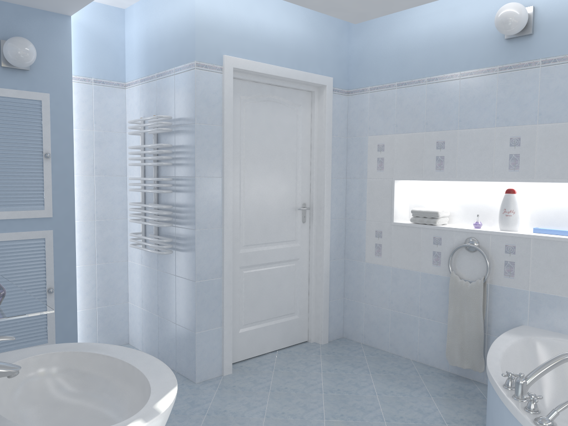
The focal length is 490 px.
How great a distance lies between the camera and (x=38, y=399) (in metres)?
1.32

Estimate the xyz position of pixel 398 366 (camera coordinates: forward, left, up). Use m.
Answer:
(3.51, -0.82, -1.10)

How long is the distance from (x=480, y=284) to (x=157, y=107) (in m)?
2.46

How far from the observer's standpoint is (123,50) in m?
3.75

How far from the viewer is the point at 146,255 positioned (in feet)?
11.9

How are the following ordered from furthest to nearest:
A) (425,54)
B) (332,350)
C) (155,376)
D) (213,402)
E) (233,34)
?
(332,350)
(425,54)
(233,34)
(213,402)
(155,376)

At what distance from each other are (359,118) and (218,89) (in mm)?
1272

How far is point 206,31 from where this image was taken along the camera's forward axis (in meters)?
3.07

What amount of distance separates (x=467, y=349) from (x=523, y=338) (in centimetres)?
49

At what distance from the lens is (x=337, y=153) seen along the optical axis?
3.95m

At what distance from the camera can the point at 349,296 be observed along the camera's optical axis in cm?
407

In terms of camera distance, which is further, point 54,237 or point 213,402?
point 54,237

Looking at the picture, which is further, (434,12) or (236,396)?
(434,12)

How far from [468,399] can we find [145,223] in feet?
7.67

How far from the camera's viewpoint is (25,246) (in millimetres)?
3188

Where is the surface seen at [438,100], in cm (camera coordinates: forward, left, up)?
(339, -107, 78)

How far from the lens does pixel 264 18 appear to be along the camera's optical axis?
11.1 ft

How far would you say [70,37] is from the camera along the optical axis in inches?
130

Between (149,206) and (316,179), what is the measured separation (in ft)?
4.38

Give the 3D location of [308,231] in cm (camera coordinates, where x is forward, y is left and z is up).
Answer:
(394, -20, -14)

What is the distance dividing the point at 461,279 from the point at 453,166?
763 millimetres

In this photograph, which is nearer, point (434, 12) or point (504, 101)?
point (504, 101)

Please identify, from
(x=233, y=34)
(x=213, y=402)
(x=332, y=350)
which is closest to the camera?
(x=213, y=402)
